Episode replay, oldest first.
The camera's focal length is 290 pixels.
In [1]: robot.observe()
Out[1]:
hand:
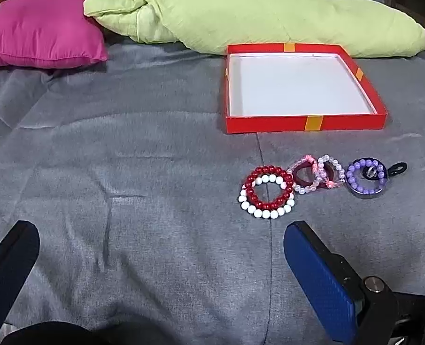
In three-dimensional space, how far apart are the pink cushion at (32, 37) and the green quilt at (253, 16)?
20.2 inches.
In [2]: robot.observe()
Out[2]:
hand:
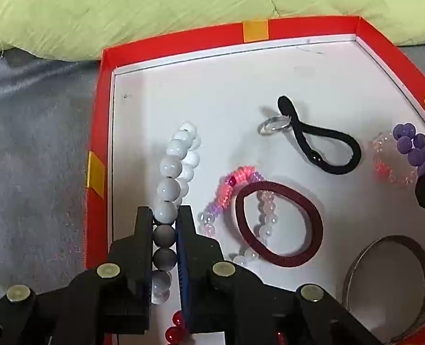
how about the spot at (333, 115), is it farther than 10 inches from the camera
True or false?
False.
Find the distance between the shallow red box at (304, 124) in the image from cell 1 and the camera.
16.2 inches.
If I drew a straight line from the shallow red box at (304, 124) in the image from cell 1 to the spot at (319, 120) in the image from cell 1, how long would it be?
1.0 inches.
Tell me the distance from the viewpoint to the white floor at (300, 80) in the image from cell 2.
8.8 inches.
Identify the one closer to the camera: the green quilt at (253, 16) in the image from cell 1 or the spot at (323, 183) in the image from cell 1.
The spot at (323, 183) in the image from cell 1.
